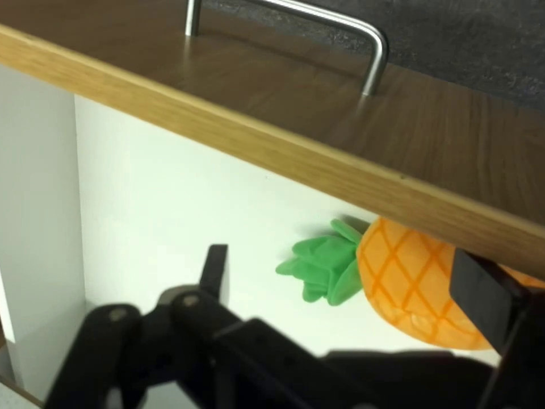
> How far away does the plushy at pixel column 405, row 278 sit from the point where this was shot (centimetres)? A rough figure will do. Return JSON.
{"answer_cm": 21}
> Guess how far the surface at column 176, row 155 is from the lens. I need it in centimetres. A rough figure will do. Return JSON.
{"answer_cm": 33}
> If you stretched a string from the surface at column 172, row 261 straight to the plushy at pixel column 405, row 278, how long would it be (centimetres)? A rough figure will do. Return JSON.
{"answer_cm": 24}
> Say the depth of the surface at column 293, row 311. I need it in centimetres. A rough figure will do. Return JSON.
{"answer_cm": 36}
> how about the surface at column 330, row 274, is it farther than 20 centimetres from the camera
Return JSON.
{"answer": true}
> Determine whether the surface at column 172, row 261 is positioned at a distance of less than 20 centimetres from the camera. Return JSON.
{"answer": false}
